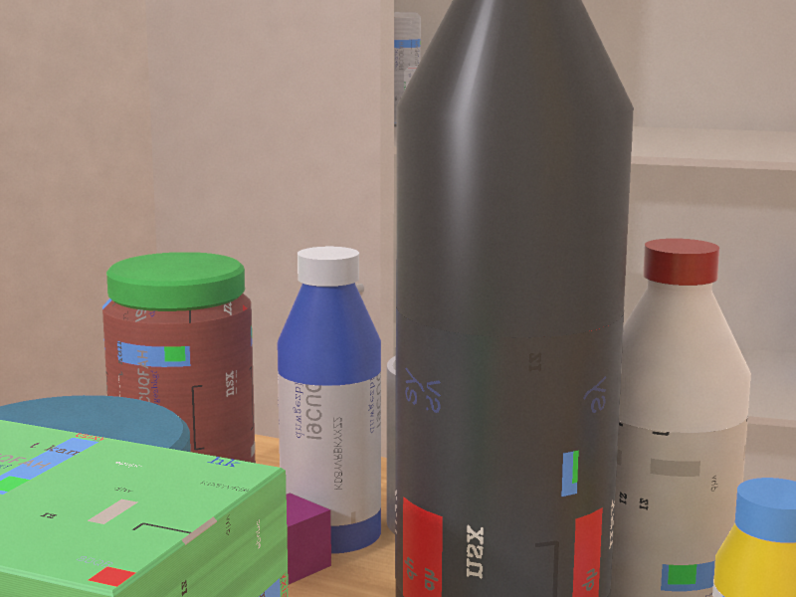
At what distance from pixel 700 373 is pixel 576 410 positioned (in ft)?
0.227

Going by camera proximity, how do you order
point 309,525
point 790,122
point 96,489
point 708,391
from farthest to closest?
point 790,122 > point 309,525 > point 708,391 > point 96,489

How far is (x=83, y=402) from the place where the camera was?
0.428m

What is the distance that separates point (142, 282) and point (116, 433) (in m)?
0.230

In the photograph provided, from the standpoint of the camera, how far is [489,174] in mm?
449

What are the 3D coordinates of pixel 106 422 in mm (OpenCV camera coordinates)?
(-92, 39, 410)

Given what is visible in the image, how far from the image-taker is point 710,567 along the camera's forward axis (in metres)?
0.536

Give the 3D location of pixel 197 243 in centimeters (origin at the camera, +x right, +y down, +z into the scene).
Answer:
(-21.7, -6.0, 140.8)

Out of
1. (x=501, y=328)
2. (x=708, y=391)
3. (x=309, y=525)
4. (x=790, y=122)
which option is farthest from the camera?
(x=790, y=122)

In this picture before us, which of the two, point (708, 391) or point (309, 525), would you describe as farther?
point (309, 525)

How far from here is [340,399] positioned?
625 mm

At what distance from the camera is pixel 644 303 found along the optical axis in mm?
532

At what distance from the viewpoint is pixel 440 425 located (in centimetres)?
48.1

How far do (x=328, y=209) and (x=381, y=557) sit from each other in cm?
58.8

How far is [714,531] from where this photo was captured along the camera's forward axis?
0.533 metres

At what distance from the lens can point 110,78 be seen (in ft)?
9.484

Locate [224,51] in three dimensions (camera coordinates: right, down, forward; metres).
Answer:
(-0.174, -0.247, 1.299)

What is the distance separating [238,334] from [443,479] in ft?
0.627

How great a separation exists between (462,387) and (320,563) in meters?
0.191

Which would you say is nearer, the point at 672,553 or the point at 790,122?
the point at 672,553

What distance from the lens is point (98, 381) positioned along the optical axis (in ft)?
9.949

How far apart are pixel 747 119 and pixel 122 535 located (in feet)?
4.598

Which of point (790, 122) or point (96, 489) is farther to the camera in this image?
point (790, 122)
